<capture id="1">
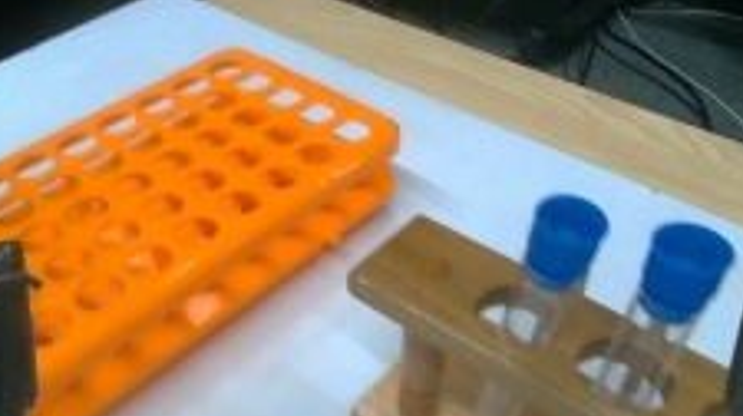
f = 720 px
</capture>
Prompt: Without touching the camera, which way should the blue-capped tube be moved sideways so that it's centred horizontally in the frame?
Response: left

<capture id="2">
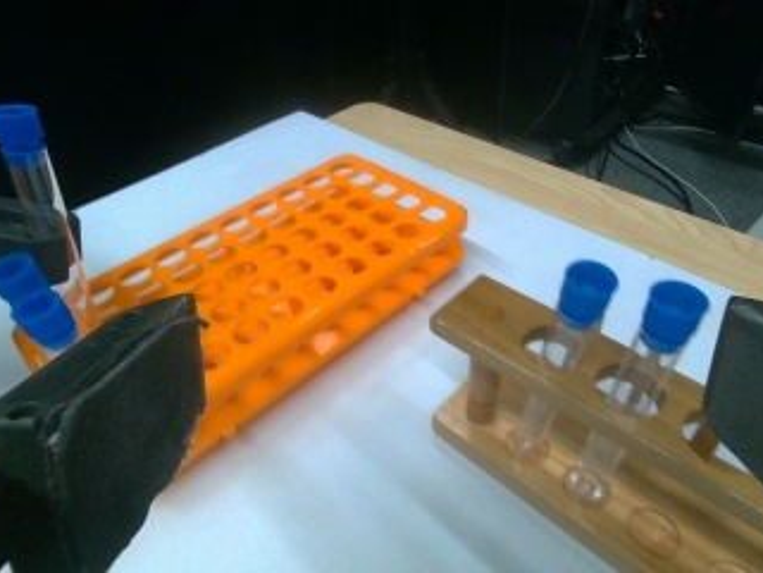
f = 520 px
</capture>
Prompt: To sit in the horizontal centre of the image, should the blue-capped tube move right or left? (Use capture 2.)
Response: left

